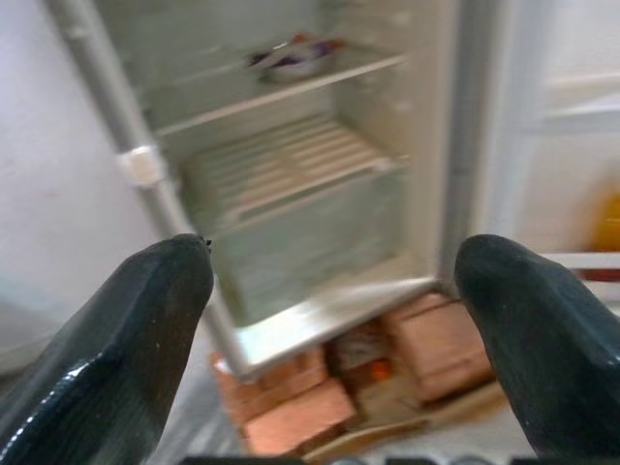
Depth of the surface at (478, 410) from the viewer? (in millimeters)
801 mm.
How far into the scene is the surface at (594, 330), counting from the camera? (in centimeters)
Looks like 6.1 cm.
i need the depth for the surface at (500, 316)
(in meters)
The surface at (500, 316) sits about 0.083 m away.
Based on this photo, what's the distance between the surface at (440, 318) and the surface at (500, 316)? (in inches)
It's about 28.7 in.
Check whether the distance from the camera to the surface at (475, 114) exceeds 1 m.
No
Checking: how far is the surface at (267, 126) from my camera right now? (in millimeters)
It's roughly 831 mm from the lens.
